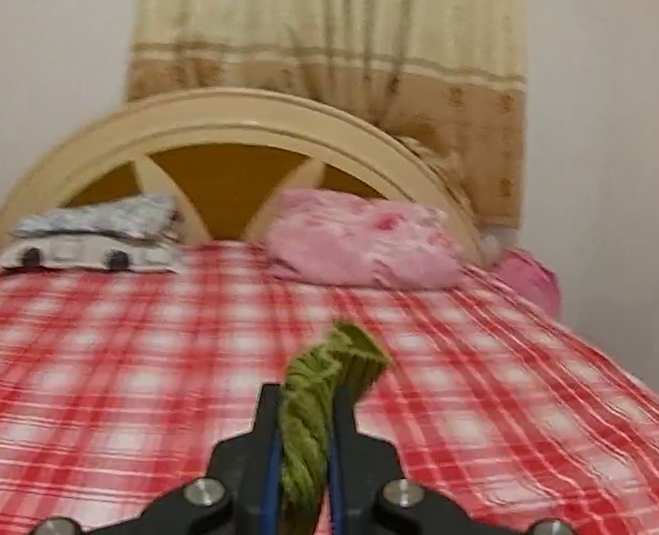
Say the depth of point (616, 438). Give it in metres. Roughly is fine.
0.62
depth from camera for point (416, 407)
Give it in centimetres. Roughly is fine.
71
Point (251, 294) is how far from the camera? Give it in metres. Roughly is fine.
1.17
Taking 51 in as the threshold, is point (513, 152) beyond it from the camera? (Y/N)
Y
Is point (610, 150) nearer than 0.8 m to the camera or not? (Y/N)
N
